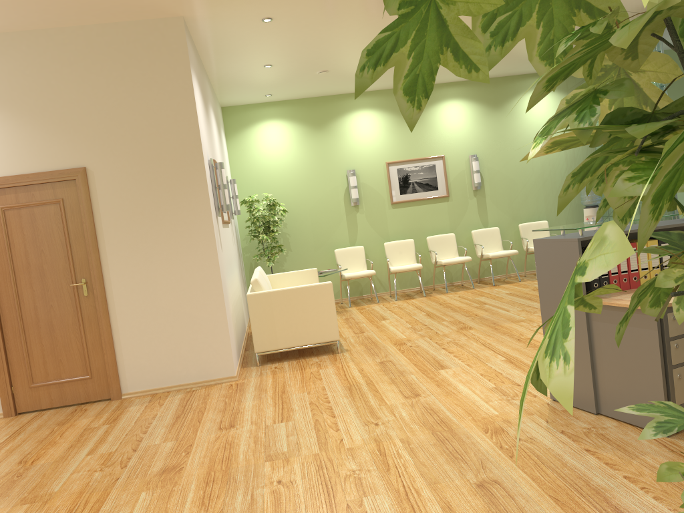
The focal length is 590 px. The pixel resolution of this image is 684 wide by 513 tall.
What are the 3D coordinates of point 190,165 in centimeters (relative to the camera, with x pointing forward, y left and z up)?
(538, 137, 83)

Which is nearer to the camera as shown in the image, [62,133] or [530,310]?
[62,133]

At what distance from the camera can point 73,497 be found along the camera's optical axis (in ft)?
11.1

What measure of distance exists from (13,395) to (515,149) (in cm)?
809

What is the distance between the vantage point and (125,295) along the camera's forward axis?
17.6 feet

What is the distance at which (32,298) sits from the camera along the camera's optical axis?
5.29 meters

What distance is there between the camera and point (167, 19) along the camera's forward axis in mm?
5296

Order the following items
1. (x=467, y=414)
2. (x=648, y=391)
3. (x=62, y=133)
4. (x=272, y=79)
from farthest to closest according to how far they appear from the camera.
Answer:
1. (x=272, y=79)
2. (x=62, y=133)
3. (x=467, y=414)
4. (x=648, y=391)

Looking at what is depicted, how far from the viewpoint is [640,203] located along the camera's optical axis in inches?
353

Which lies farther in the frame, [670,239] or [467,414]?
[467,414]

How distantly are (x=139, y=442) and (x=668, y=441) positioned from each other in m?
3.32

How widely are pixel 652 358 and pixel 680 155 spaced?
3.35 m

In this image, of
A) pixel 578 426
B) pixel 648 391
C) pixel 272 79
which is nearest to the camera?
pixel 648 391

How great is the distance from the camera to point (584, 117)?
1.30 ft

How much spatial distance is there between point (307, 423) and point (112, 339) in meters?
2.27

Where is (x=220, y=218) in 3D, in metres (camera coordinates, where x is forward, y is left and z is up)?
(6.33, 1.30, 0.40)

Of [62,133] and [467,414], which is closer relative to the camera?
[467,414]

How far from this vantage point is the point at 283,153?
375 inches

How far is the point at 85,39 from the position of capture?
5222 mm

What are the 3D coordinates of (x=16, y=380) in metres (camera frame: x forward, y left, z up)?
(5.31, 2.92, -1.11)

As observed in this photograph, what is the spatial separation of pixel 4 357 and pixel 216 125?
3.76 m

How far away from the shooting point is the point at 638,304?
45cm

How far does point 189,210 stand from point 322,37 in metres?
2.54
